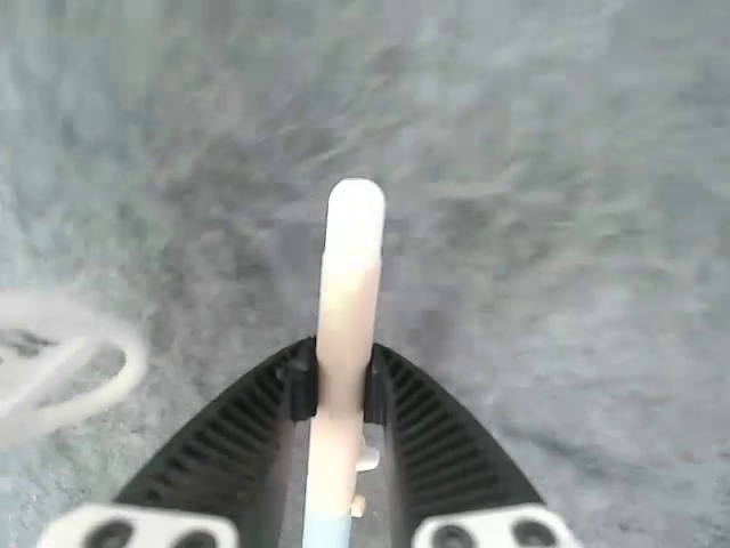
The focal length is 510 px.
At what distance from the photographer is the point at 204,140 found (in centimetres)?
16.6

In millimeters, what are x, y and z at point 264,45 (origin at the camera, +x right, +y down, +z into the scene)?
(-34, -69, 156)

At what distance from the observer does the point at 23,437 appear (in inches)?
8.10

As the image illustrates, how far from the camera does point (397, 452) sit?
3.85 inches

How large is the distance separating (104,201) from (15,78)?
0.150 ft

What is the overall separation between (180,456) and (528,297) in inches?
4.88

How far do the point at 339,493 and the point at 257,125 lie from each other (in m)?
0.112

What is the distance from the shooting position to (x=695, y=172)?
0.526ft

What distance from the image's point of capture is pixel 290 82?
0.159 metres

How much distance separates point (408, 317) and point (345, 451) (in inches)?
2.37

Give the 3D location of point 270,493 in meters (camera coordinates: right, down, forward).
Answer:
(-0.018, 0.039, 0.091)

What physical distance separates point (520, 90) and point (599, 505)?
0.157m

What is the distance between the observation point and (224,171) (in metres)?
0.169

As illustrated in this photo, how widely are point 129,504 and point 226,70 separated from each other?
5.00 inches

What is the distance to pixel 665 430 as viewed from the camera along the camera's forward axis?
0.188m

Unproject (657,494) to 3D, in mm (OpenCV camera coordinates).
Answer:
(108, 84, 197)

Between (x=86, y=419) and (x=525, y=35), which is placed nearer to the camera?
(x=525, y=35)

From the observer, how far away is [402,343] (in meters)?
0.184

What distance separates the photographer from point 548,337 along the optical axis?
180mm
